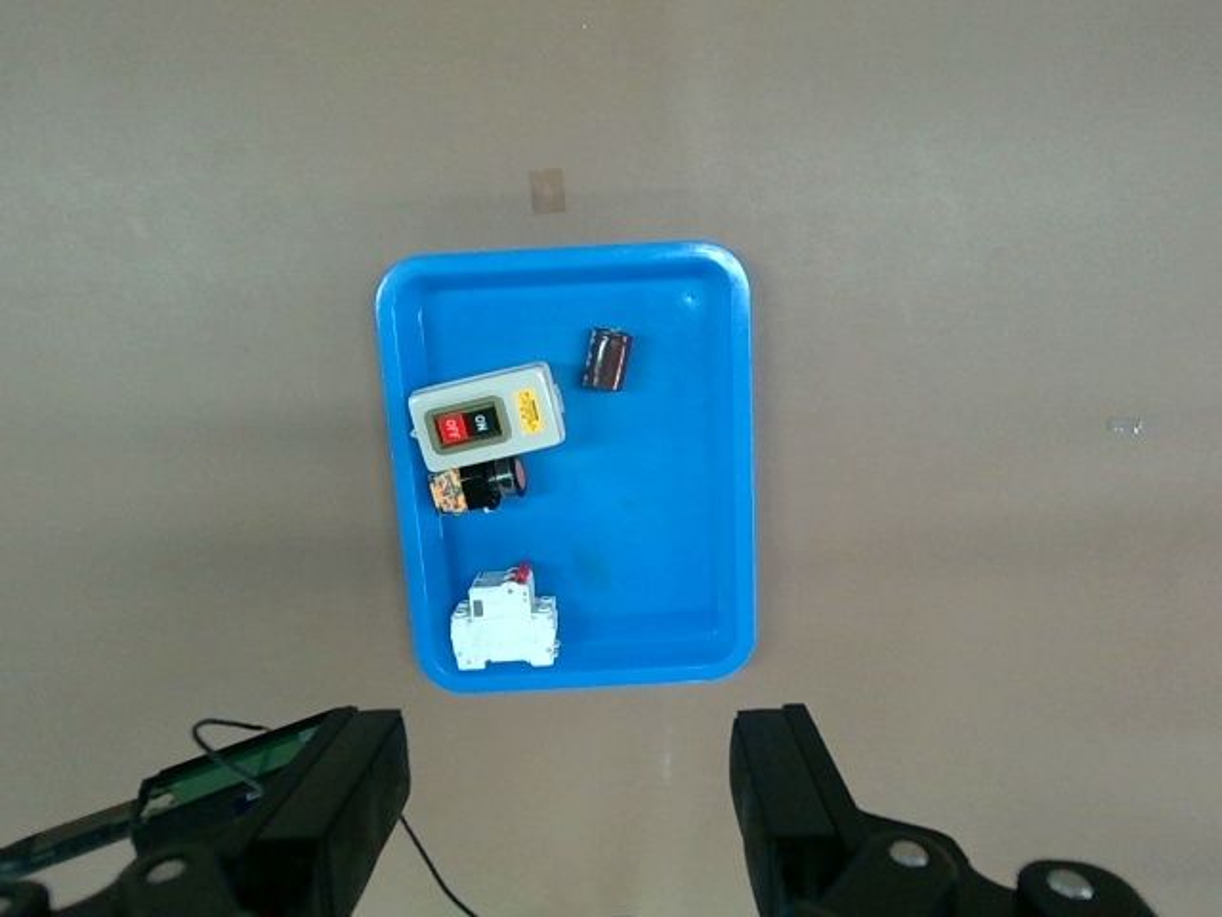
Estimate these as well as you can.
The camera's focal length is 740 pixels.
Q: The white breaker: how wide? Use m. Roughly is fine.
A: 0.08
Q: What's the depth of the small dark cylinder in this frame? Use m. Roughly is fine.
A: 0.53
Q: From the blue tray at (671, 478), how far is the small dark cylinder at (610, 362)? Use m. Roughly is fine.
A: 0.11
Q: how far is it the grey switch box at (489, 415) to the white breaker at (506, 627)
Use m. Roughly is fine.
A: 0.16
